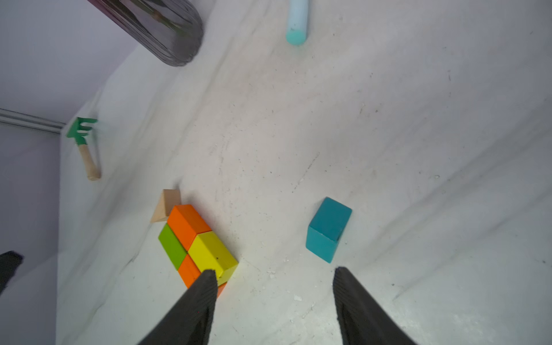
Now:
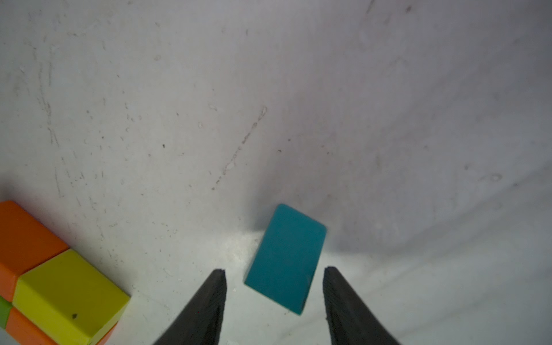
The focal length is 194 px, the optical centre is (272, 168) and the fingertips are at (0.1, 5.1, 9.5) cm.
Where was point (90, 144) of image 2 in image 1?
[236, 174]
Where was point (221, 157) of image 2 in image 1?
[297, 176]
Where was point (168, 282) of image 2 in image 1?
[262, 251]
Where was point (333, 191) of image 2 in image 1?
[353, 189]
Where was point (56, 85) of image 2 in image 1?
[228, 149]
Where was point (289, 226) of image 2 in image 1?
[331, 209]
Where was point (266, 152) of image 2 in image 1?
[319, 172]
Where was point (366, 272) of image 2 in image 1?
[378, 237]
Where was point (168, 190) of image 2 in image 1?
[270, 194]
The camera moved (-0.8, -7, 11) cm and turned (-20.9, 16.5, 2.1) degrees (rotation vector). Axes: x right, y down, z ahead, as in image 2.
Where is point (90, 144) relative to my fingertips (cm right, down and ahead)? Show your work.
In image 1: (236, 174)
Lens distortion: small
Without the rotation = (236, 174) rotated by (20.9, -16.5, -2.1) degrees = (167, 100)
Disparity in x = 167 − 90 = 77 px
Pixels from centre = 167 − 272 = -105 px
Depth = (focal length × move right − pixels from centre × move ahead) ÷ disparity = (194 × (-0.8) − (-105) × 11) ÷ 77 = (-155.2 − (-1155)) ÷ 77 = 999.8 ÷ 77 = 13.0 cm
Right of the camera ≈ -12.3 cm
Down from the camera ≈ -1.5 cm
Offset = (right, down, depth) − fingertips = (-12.3, -1.5, 13.0) − (0.1, 5.1, 9.5) = (-12.4, -6.6, 3.5) cm
If I closed now, would that point be between the fingertips? no
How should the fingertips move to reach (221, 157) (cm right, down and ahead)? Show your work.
In image 1: (297, 176)
Lens distortion: small
Without the rotation = (297, 176) rotated by (20.9, -16.5, -2.1) degrees = (239, 102)
Disparity in y = 102 − 157 = -55 px
Pixels from centre = 102 − 168 = -66 px
Depth = (focal length × move down − pixels from centre × move ahead) ÷ disparity = (194 × (-7) − (-66) × 11) ÷ (-55) = (-1358 − (-726)) ÷ (-55) = -632 ÷ (-55) = 11.5 cm
Right of the camera = (x − centre x) × depth ÷ focal length = (221 − 272) × 11.5 ÷ 194 = -3.0 cm
Down from the camera = (y − centre y) × depth ÷ focal length = (157 − 168) × 11.5 ÷ 194 = -0.7 cm
Offset = (right, down, depth) − fingertips = (-3.0, -0.7, 11.5) − (0.1, 5.1, 9.5) = (-3.1, -5.8, 2.0) cm
If I closed now, would that point be between the fingertips? no
